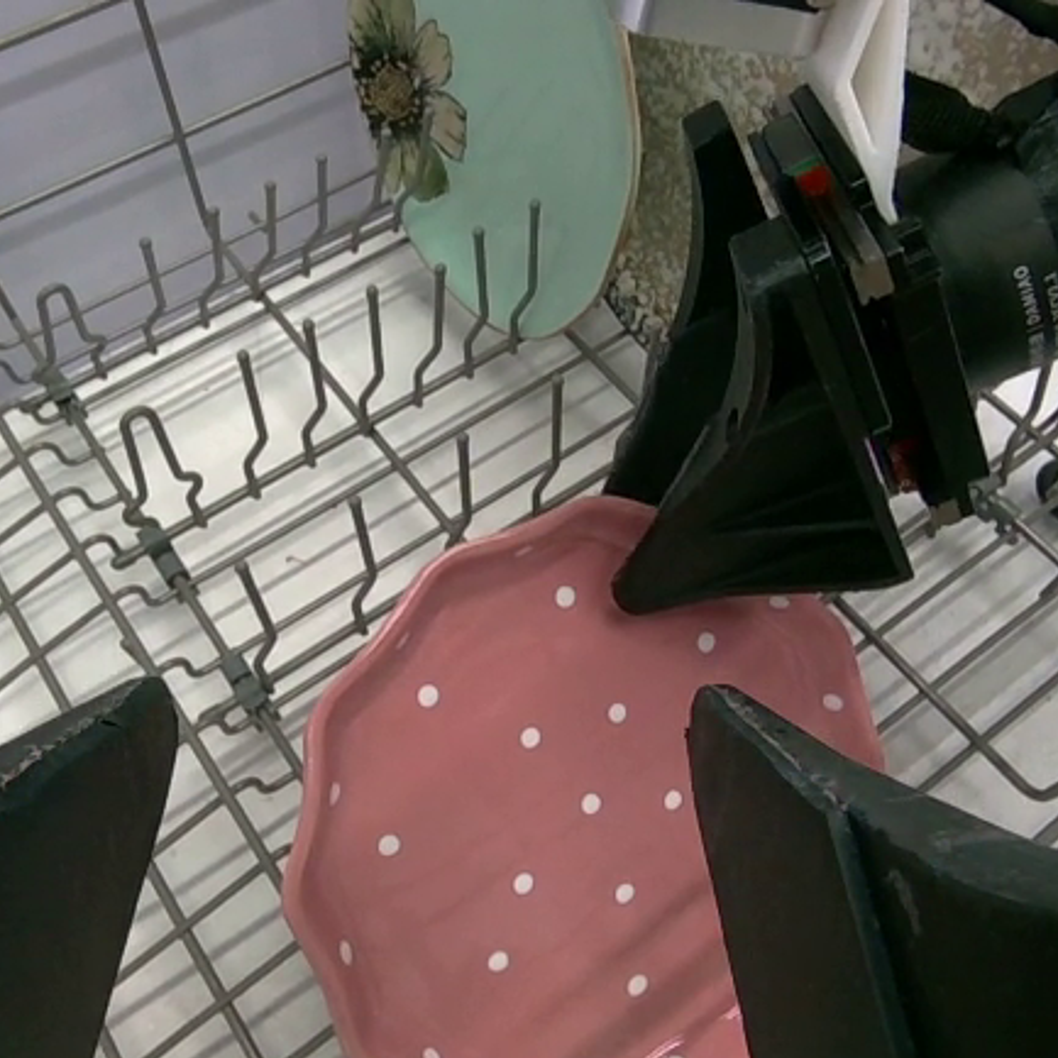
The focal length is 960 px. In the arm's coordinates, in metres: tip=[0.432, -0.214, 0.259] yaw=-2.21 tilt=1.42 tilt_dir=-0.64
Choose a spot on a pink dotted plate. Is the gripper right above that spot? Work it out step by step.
Pink dotted plate: at (504, 915)
Going straight down, the gripper lands at: (455, 920)
Offset right in the image ~ 0.015 m
Offset up in the image ~ 0.003 m
Image right, in the arm's axes = (cos(yaw), sin(yaw)) = (cos(-2.21), sin(-2.21)) = (-0.597, -0.803)
Image up, in the arm's axes = (-sin(yaw), cos(yaw)) = (0.803, -0.597)
Move = offset right * image right + offset up * image up = 0.015 * (-0.597, -0.803) + 0.003 * (0.803, -0.597) = (-0.007, -0.014) m
Target = tip + move = (0.432, -0.214) + (-0.007, -0.014) = (0.425, -0.228) m
Length of the move = sqrt((-0.007)**2 + (-0.014)**2) = 0.016 m
Lined up (within 0.02 m)? 0.016 < 0.02, so yes
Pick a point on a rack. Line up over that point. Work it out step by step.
Rack: at (204, 463)
Going straight down, the gripper lands at: (455, 920)
Offset right in the image ~ -0.118 m
Offset up in the image ~ 0.215 m
Image right, in the arm's axes = (cos(yaw), sin(yaw)) = (cos(-2.21), sin(-2.21)) = (-0.597, -0.803)
Image up, in the arm's axes = (-sin(yaw), cos(yaw)) = (0.803, -0.597)
Move = offset right * image right + offset up * image up = -0.118 * (-0.597, -0.803) + 0.215 * (0.803, -0.597) = (0.243, -0.034) m
Target = tip + move = (0.432, -0.214) + (0.243, -0.034) = (0.675, -0.248) m
Length of the move = sqrt(0.243**2 + (-0.034)**2) = 0.245 m
Lined up before moving (within 0.02 m)? 0.245 >= 0.02, so no
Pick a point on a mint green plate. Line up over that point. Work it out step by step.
Mint green plate: at (497, 103)
Going straight down, the gripper lands at: (455, 920)
Offset right in the image ~ 0.018 m
Offset up in the image ~ 0.320 m
Image right, in the arm's axes = (cos(yaw), sin(yaw)) = (cos(-2.21), sin(-2.21)) = (-0.597, -0.803)
Image up, in the arm's axes = (-sin(yaw), cos(yaw)) = (0.803, -0.597)
Move = offset right * image right + offset up * image up = 0.018 * (-0.597, -0.803) + 0.320 * (0.803, -0.597) = (0.246, -0.205) m
Target = tip + move = (0.432, -0.214) + (0.246, -0.205) = (0.678, -0.419) m
Length of the move = sqrt(0.246**2 + (-0.205)**2) = 0.320 m
Lined up before moving (within 0.02 m)? 0.320 >= 0.02, so no
